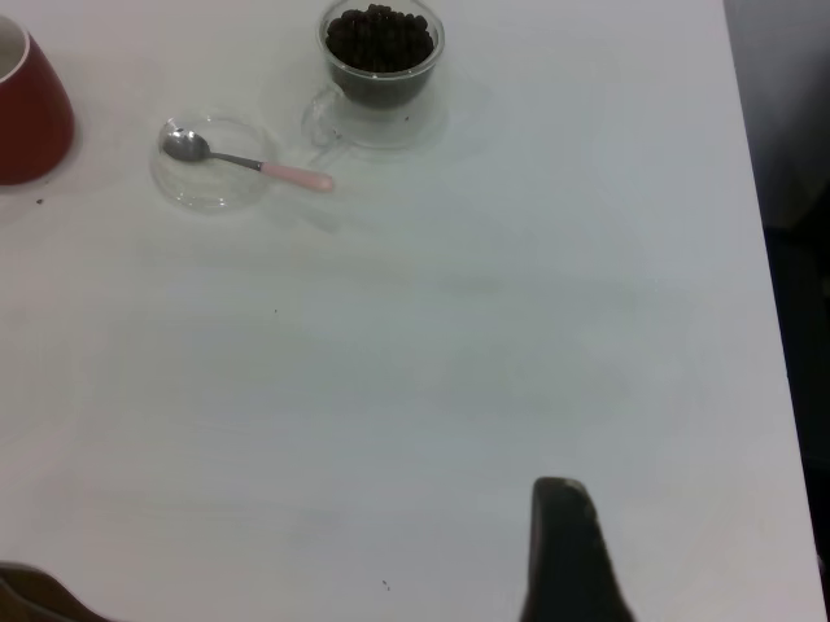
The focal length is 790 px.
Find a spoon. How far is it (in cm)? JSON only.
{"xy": [183, 145], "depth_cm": 57.5}
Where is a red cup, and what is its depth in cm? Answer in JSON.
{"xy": [35, 110], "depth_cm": 51.6}
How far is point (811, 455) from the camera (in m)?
0.70
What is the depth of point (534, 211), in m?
0.57
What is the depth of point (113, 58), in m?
0.62
